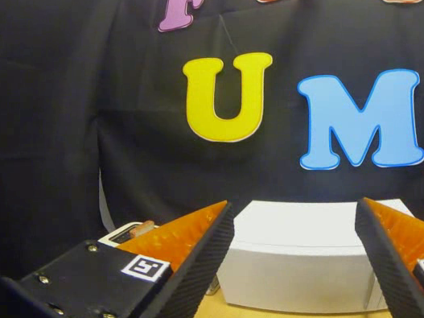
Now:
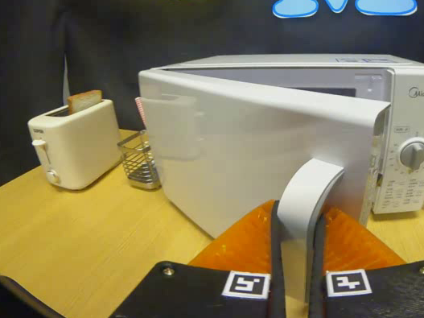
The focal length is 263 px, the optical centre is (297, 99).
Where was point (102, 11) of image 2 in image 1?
[135, 131]
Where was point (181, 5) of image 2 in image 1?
[215, 143]
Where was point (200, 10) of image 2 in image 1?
[233, 148]
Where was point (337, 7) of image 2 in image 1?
[356, 162]
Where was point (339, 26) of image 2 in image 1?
[356, 175]
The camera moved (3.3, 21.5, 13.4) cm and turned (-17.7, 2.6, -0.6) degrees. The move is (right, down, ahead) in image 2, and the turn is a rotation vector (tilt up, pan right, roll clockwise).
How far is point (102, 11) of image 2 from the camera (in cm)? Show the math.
Same point in image 1: (135, 131)
Lens distortion: too large to triangulate
Depth by eye ≈ 67.2 cm
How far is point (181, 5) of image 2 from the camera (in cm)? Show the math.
Same point in image 1: (215, 143)
Lens distortion: too large to triangulate
Depth by eye ≈ 64.2 cm
